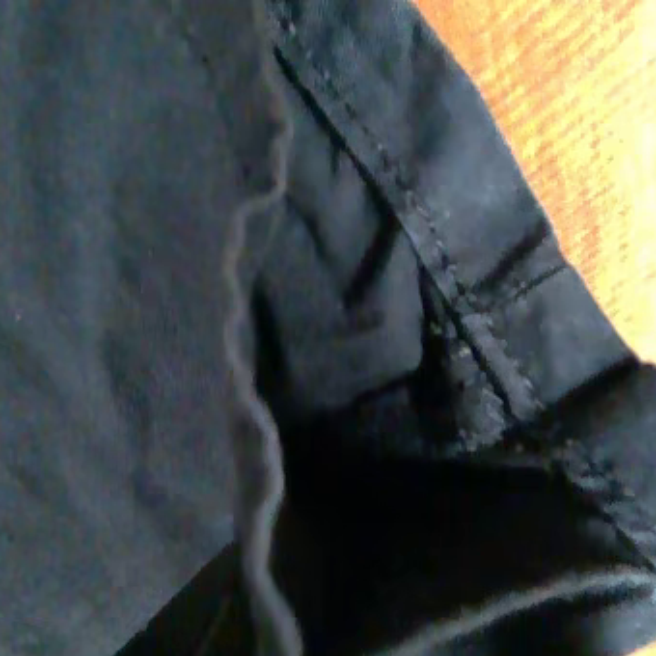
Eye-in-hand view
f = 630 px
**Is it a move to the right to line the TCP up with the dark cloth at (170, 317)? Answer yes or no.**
No

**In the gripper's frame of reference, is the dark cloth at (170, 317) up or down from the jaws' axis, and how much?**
Up by 3.7 cm

